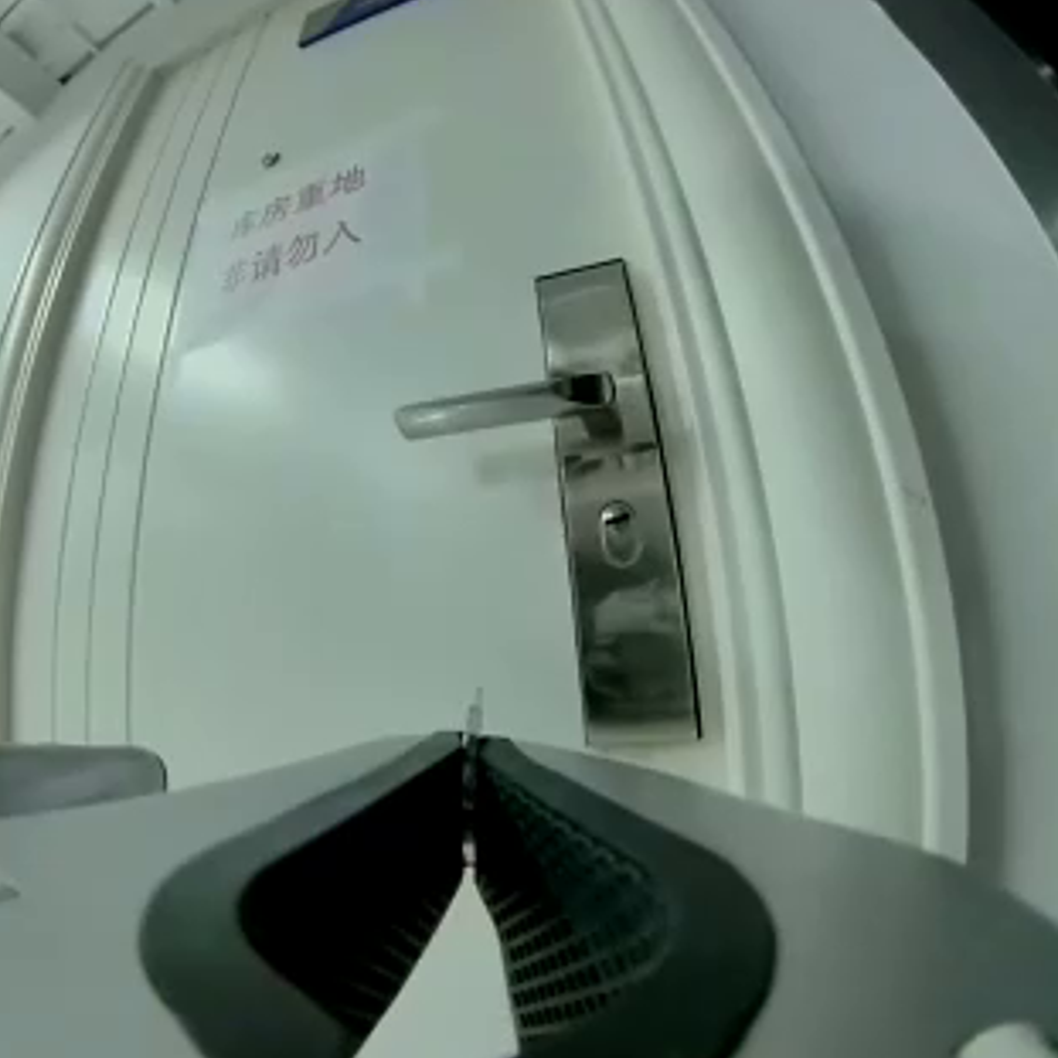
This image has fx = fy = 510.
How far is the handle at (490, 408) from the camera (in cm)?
30.7
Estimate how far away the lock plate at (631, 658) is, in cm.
31.6
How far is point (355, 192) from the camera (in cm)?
47.9
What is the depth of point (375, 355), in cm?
41.7
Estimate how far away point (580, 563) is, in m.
0.315
